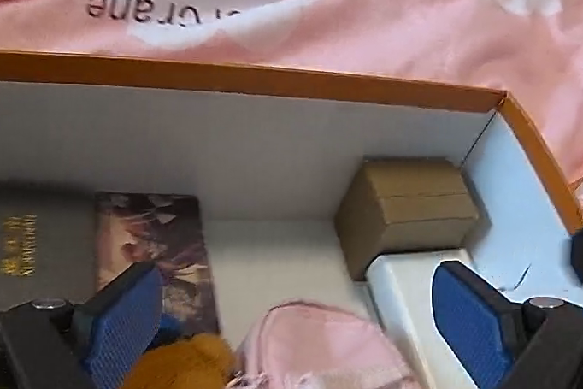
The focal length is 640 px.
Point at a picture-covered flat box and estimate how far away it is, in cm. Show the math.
Pixel: (160, 233)
Edge pixels: (97, 263), (209, 263)
Apparent size = 209 - 97 = 112 px
Real size ≈ 5.6 cm
Distance from the camera = focal length * real size / apparent size = 640 * 5.6 / 112 = 32.0 cm
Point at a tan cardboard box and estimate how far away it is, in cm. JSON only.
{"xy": [409, 209], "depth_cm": 33.4}
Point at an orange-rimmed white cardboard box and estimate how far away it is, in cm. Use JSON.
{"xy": [210, 73], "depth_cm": 28.4}
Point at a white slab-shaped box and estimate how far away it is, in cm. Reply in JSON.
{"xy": [414, 296], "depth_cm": 32.9}
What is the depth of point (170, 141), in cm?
30.9
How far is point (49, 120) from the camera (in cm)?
27.9
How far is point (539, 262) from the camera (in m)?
0.310
